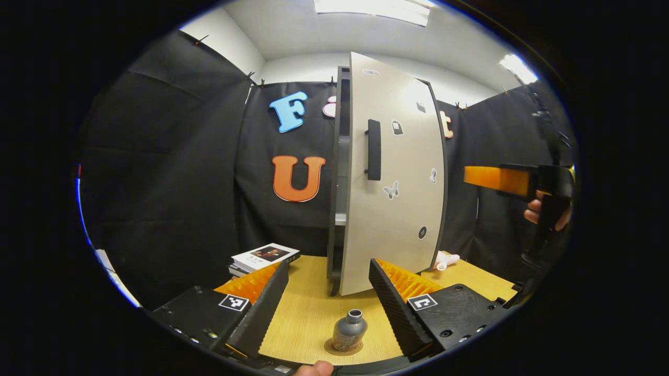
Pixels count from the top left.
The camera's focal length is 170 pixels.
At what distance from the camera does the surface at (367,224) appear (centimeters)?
Approximately 32.7 cm.
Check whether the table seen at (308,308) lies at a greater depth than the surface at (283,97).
nope
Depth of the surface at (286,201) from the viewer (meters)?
Close to 0.892 m.
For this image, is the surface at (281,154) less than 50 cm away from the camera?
nope
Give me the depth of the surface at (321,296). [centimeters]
I'd estimate 48.0 cm.
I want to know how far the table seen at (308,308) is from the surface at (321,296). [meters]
Just about 0.085 m.
